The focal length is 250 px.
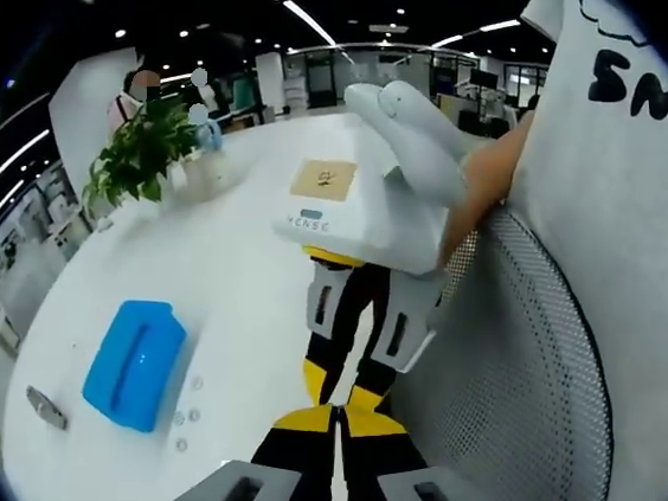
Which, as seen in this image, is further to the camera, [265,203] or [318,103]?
[318,103]

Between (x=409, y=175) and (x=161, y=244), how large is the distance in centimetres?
58.0

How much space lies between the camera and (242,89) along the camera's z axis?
4.654ft

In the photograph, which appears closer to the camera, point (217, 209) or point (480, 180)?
point (480, 180)

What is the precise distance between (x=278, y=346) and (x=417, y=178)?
24.4 centimetres

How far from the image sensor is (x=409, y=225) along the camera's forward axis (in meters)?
0.089

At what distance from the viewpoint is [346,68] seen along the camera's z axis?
16.397 feet

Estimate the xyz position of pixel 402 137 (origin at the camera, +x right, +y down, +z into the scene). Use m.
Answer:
(0.024, -0.041, 0.081)

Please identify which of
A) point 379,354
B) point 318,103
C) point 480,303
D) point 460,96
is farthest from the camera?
point 318,103

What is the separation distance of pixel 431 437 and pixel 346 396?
9.5cm

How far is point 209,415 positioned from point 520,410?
29.1 cm

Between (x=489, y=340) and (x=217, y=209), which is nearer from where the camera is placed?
(x=489, y=340)

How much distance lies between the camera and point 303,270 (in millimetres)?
355

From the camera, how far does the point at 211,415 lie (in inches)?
7.91

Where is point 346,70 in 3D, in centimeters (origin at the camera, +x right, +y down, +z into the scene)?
(26.7, -451.3, 503.7)

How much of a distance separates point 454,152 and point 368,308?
23.3 cm

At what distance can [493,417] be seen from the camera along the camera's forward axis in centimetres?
13.4

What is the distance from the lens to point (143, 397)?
0.596ft

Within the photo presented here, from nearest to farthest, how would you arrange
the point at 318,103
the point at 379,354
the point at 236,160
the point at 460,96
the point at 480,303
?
the point at 379,354
the point at 480,303
the point at 236,160
the point at 460,96
the point at 318,103

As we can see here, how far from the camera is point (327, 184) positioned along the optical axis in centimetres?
9.0

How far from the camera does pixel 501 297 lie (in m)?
0.164

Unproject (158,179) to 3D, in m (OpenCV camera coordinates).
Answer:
(-0.447, -0.198, 0.508)

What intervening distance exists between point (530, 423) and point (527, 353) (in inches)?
2.02
